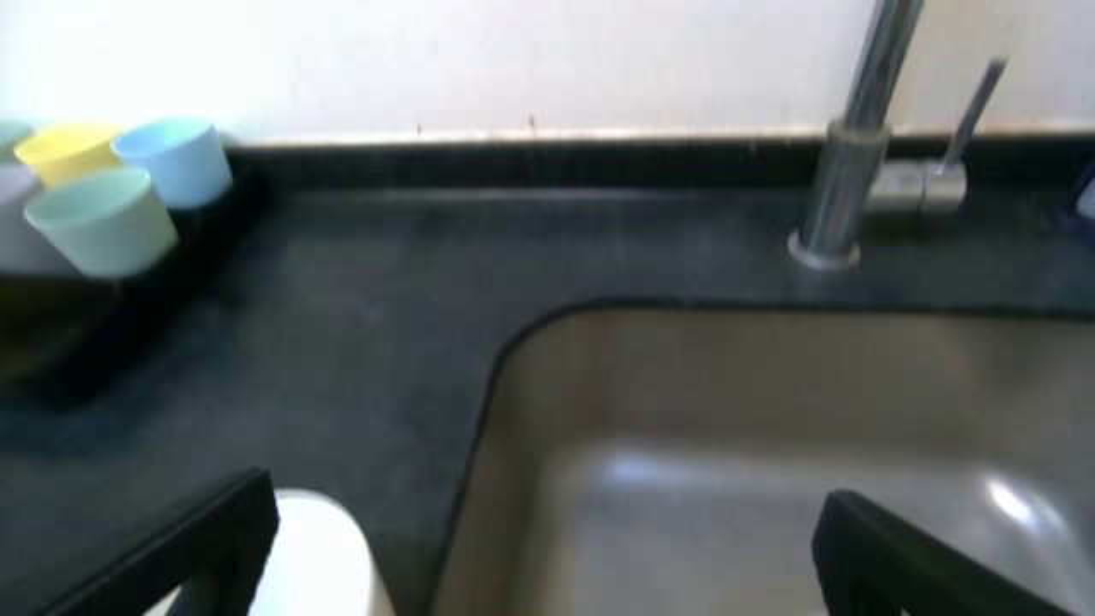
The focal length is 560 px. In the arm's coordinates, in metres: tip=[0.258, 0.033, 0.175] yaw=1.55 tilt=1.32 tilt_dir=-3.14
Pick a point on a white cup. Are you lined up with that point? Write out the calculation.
White cup: at (100, 216)
Going straight down, the gripper lands: below the picture
Offset right in the picture ≈ -0.305 m
Offset up in the picture ≈ 0.256 m
Picture right, in the arm's axes = (cos(yaw), sin(yaw)) = (cos(1.55), sin(1.55)) = (0.021, 1.000)
Picture up, in the arm's axes = (-sin(yaw), cos(yaw)) = (-1.000, 0.021)
Move = offset right × picture right + offset up × picture up = -0.305 × (0.021, 1.000) + 0.256 × (-1.000, 0.021) = (-0.262, -0.300) m
Target = tip + move = (0.258, 0.033) + (-0.262, -0.300) = (-0.004, -0.267) m
Length of the move = √((-0.262)² + (-0.300)²) = 0.398 m
Lined up (within 0.02 m)? 0.398 ≥ 0.02, so no
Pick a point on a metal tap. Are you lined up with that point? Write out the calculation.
Metal tap: at (864, 185)
Going straight down, the gripper lands: below the picture
Offset right in the picture ≈ 0.188 m
Offset up in the picture ≈ 0.273 m
Picture right, in the arm's axes = (cos(yaw), sin(yaw)) = (cos(1.55), sin(1.55)) = (0.021, 1.000)
Picture up, in the arm's axes = (-sin(yaw), cos(yaw)) = (-1.000, 0.021)
Move = offset right × picture right + offset up × picture up = 0.188 × (0.021, 1.000) + 0.273 × (-1.000, 0.021) = (-0.269, 0.194) m
Target = tip + move = (0.258, 0.033) + (-0.269, 0.194) = (-0.011, 0.227) m
Length of the move = √((-0.269)² + 0.194²) = 0.332 m
Lined up (within 0.02 m)? 0.332 ≥ 0.02, so no
